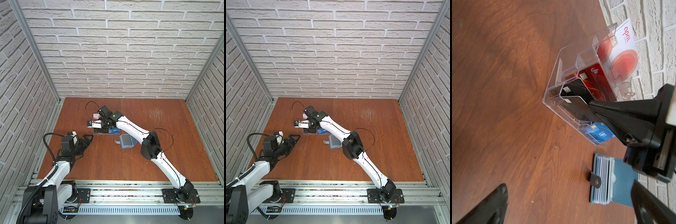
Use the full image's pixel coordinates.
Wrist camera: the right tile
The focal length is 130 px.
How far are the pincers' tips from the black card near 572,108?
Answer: Around 5.0 in, I'd say.
